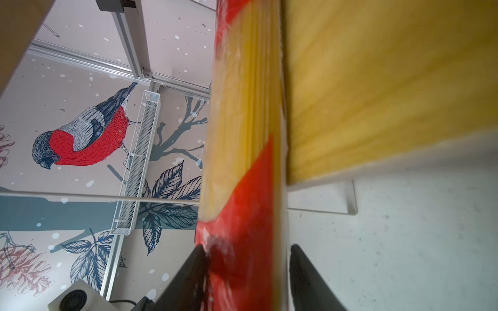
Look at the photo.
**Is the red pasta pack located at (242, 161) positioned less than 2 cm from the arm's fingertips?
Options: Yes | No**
No

